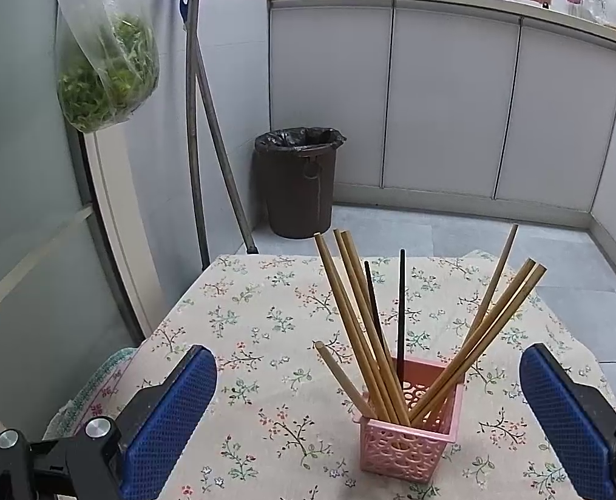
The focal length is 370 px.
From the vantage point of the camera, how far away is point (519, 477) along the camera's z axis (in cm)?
27.2

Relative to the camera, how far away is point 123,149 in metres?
0.44

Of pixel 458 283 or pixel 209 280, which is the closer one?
pixel 458 283

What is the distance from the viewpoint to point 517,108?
1015 millimetres

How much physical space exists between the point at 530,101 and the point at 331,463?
1190mm

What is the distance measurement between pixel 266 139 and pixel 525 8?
93.7 cm

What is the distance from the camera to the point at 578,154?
1.02m

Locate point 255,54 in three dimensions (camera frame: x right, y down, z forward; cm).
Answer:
(-18.2, -60.4, 104.7)

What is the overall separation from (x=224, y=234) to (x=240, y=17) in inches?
24.51

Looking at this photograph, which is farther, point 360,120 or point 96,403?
point 360,120

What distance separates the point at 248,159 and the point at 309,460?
97.4cm

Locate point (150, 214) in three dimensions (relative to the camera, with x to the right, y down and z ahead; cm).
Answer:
(-31.9, -6.9, 70.3)

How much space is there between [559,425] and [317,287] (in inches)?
18.44

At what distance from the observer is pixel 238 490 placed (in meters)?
0.30

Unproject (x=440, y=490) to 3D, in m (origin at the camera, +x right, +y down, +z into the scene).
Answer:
(0.114, 0.228, 0.281)

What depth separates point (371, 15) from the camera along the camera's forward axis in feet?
3.25

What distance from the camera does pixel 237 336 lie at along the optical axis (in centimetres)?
47.7

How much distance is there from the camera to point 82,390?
14.59 inches

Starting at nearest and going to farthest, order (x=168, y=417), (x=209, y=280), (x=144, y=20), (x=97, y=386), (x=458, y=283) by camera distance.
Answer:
1. (x=168, y=417)
2. (x=144, y=20)
3. (x=97, y=386)
4. (x=458, y=283)
5. (x=209, y=280)

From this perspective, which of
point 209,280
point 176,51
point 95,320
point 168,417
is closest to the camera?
point 168,417

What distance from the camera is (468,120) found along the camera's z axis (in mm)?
1091

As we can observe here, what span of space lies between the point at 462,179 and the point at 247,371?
1.07m

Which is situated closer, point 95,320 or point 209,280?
point 95,320
